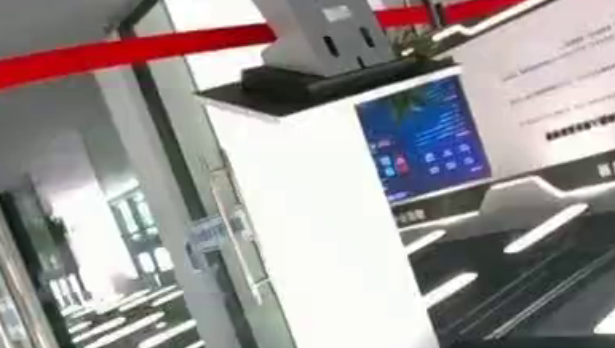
[INFO] depth difference (the point at (527, 40) farther than the point at (166, 8)) (m): 4.78
[INFO] the point at (345, 88)-to-point at (136, 85) depth gap (m): 2.75
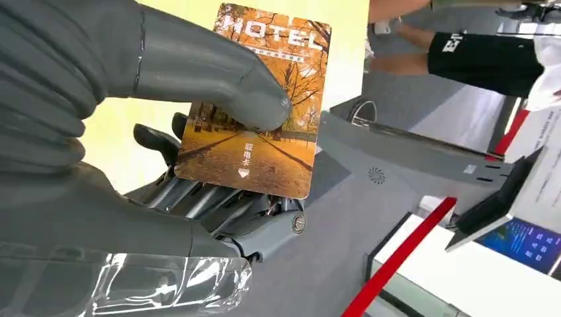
[INFO] depth difference (the point at (493, 296) farther than the point at (331, 189)) (m): 0.44
[INFO] the point at (334, 261)-to-point at (458, 137) depth gap (m): 1.83
